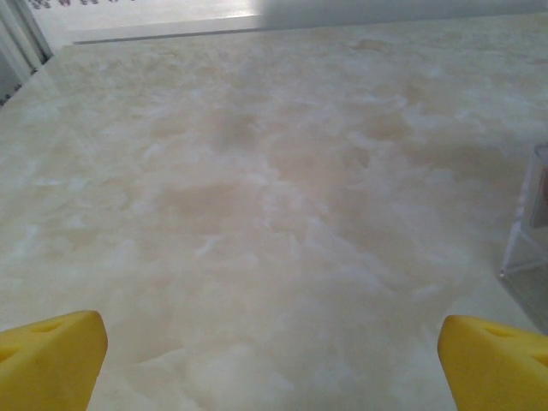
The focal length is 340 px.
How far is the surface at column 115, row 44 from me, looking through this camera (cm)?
Estimated at 40.6 centimeters.

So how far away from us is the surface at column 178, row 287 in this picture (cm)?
17.7 centimeters.

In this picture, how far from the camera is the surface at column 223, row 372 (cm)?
14.7 centimeters or so.

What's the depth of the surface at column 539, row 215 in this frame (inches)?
I'd say 5.6 inches.

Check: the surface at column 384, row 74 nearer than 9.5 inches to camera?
No

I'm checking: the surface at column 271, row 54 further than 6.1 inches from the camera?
Yes

